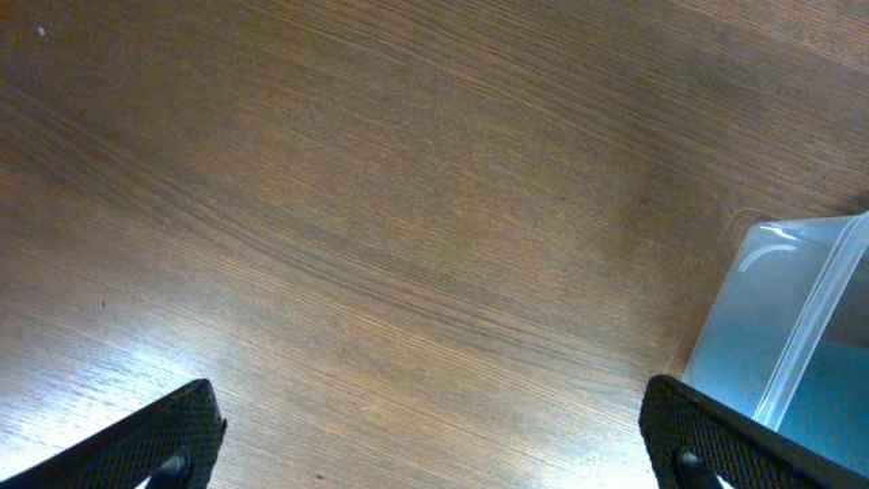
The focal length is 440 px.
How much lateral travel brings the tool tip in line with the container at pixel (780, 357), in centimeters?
right by 16.5 cm
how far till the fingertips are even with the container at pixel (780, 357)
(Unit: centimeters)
9.3 cm
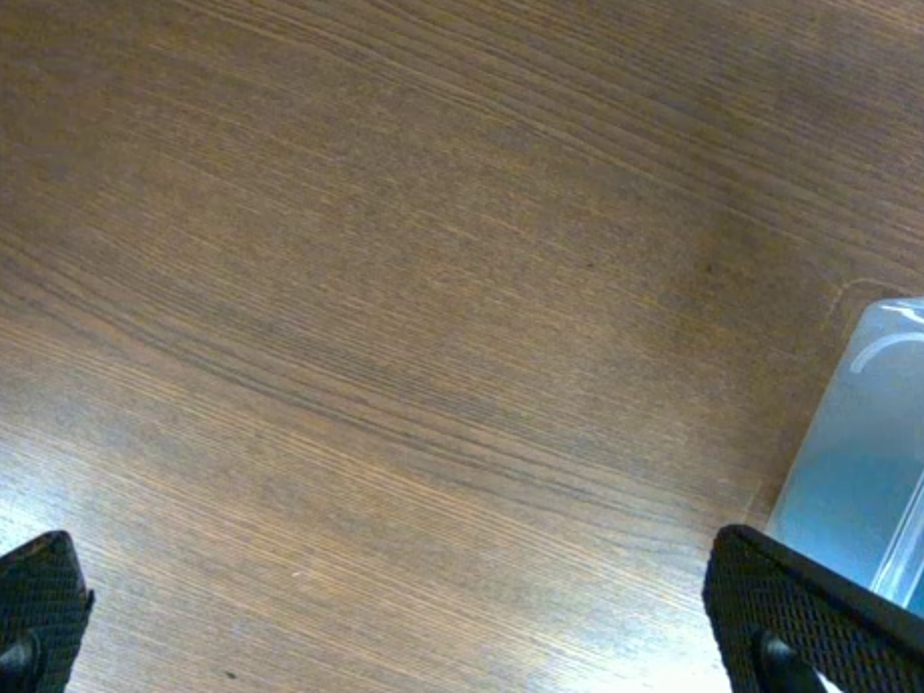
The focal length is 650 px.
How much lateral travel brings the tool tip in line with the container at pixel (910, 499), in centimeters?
right by 16.8 cm
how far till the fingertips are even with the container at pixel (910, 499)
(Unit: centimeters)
9.5 cm
